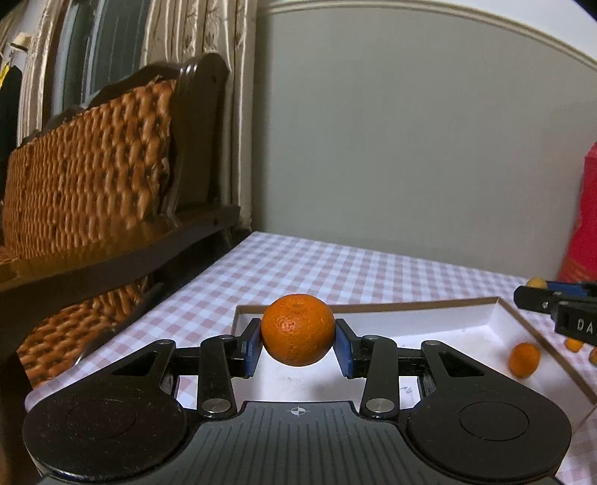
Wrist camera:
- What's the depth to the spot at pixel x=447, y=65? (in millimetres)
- 396 mm from the camera.
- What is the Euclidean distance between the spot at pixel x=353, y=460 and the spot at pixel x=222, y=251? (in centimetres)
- My estimate is 55.4 cm.
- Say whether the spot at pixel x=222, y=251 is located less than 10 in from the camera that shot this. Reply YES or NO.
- NO
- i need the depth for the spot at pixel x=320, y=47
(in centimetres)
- Around 46.7 cm.
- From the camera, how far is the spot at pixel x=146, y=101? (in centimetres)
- Around 44.6 cm.
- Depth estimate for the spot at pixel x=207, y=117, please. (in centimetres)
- Somewhere near 48.9 cm.
